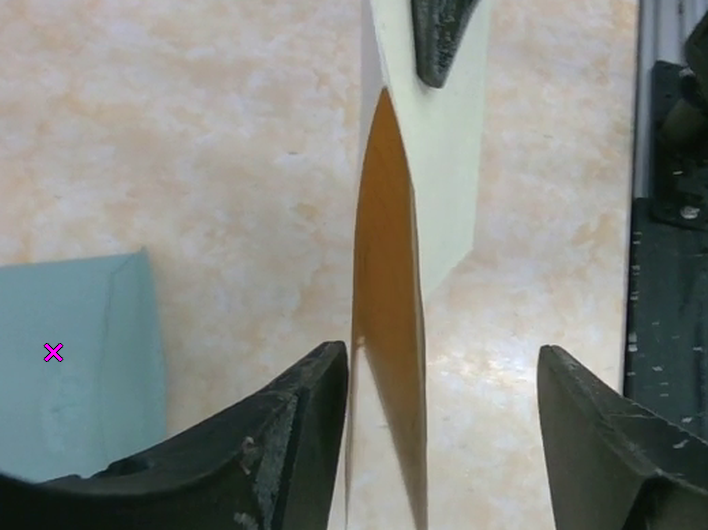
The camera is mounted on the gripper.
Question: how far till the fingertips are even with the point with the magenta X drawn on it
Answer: approx. 140 mm

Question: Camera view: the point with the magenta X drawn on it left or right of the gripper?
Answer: left

